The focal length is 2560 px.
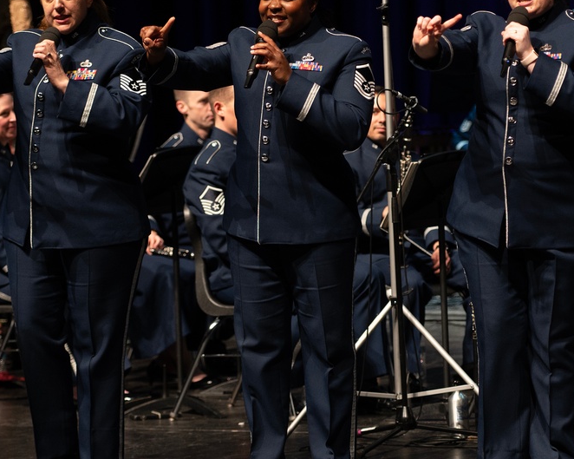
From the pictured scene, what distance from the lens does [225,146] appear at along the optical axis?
11.2m

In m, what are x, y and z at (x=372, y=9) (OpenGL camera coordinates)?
(0.78, 2.01, -23.39)

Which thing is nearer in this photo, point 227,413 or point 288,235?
point 288,235

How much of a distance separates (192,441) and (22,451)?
0.66m

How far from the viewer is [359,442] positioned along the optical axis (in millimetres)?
9389

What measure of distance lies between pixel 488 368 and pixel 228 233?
0.92 meters

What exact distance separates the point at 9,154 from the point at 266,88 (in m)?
4.58

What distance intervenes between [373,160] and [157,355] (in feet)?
4.71

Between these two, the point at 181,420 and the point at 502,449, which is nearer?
the point at 502,449

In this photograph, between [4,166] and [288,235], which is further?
[4,166]

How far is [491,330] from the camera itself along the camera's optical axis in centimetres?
736

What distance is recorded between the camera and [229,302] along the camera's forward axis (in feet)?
35.6

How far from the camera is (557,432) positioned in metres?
7.29

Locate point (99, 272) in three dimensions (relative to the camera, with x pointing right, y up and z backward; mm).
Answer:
(-584, -132, -7979)

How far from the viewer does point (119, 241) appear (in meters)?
7.96

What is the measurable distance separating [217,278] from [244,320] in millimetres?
3278

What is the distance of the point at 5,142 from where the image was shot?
1180 centimetres

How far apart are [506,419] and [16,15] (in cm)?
1070

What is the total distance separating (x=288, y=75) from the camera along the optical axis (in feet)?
23.1

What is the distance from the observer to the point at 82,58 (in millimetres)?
7970

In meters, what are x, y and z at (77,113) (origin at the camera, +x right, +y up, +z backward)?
(-0.62, 0.34, -7.54)
